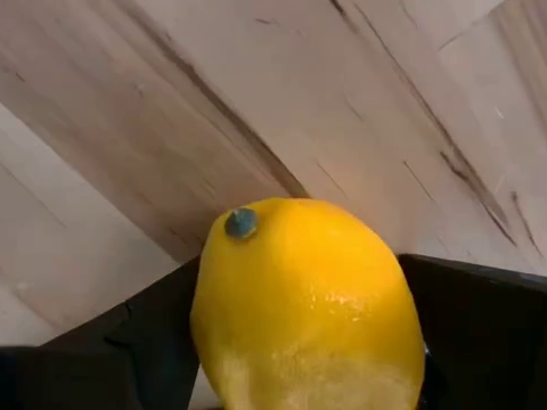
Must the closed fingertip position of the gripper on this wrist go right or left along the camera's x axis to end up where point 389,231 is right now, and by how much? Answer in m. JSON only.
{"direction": "right", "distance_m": 0.021}

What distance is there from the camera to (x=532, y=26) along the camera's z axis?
0.261 feet

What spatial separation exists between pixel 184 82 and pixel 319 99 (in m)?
0.033

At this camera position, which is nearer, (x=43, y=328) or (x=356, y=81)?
(x=356, y=81)

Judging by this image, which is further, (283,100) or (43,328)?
(43,328)

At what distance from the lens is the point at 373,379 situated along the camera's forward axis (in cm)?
7.1

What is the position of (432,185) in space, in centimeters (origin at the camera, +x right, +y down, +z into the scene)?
(4.3, -0.5, 9.8)

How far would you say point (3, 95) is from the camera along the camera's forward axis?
0.092m

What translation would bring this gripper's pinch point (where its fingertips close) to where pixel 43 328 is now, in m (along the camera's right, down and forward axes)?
(-0.093, 0.025, 0.021)

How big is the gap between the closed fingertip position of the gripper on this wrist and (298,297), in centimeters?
4.1

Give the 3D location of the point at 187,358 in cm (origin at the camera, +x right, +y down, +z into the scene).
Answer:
(-1.9, 3.4, 8.0)

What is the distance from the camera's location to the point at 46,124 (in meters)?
0.095

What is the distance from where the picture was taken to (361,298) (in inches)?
2.79

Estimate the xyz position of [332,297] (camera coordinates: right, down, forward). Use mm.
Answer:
(11, 18, 69)

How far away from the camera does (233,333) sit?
7.1 centimetres

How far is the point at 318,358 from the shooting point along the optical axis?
0.226 feet

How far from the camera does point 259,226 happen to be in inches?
2.96

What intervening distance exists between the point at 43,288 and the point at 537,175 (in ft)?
0.498

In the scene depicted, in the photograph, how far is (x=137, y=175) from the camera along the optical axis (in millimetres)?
100

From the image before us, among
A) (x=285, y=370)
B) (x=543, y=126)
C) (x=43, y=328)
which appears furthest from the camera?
(x=43, y=328)

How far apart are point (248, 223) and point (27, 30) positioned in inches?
2.69

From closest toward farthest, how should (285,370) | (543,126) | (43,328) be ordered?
1. (285,370)
2. (543,126)
3. (43,328)

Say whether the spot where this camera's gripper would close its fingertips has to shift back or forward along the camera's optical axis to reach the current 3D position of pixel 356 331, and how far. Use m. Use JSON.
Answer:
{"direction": "back", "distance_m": 0.039}

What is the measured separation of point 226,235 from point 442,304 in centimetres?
5.2

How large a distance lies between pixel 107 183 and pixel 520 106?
0.108m

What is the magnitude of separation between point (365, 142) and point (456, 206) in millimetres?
32

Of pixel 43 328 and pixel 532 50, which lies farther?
pixel 43 328
